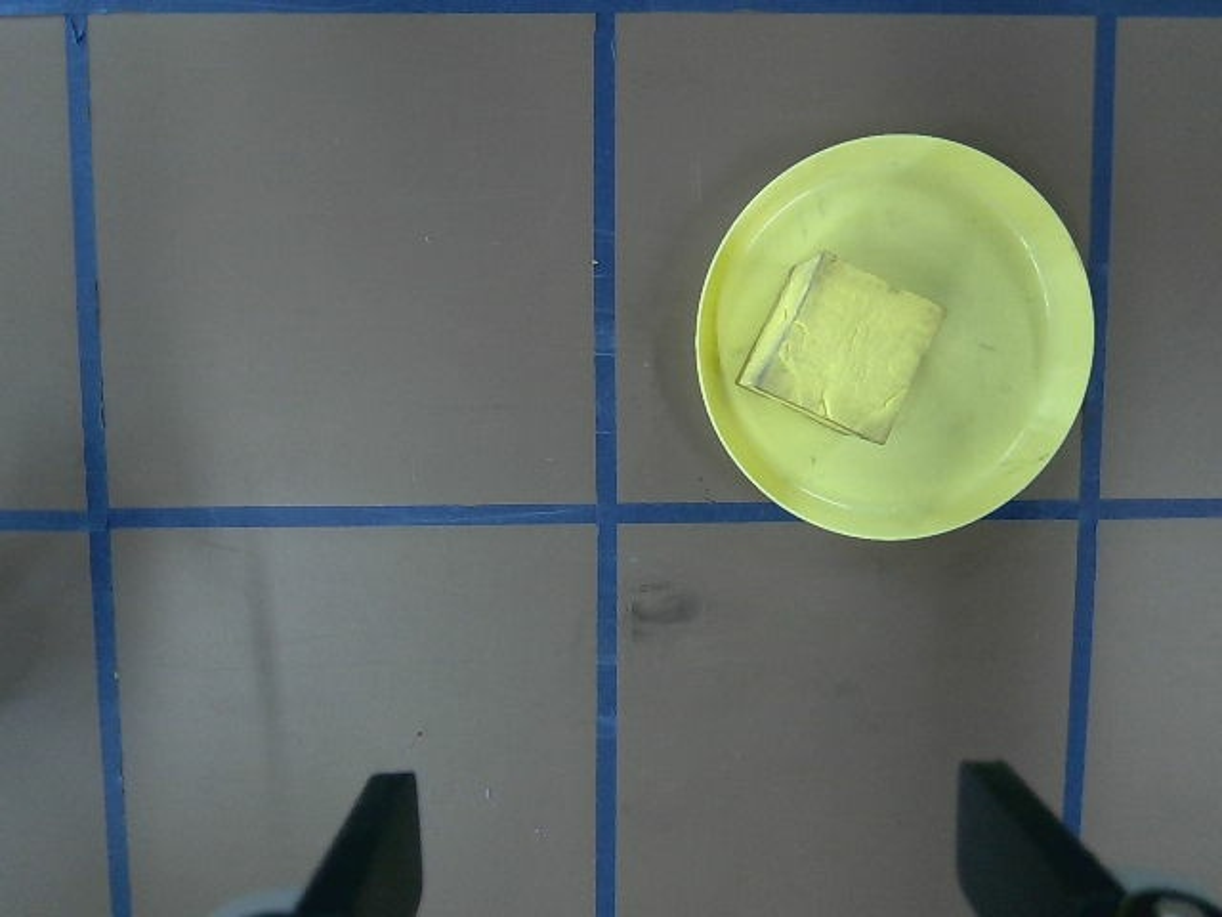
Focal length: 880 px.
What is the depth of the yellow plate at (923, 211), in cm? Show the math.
Physical size: about 18.4 cm
Edges: (895, 136), (895, 537)
Size in the image = 537 - 136 = 401 px
Distance = focal length * physical size / size in the image = 880 * 18.4 / 401 = 40.4 cm
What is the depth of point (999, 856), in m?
0.129
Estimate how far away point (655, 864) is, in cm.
44.7
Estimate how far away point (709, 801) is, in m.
0.444
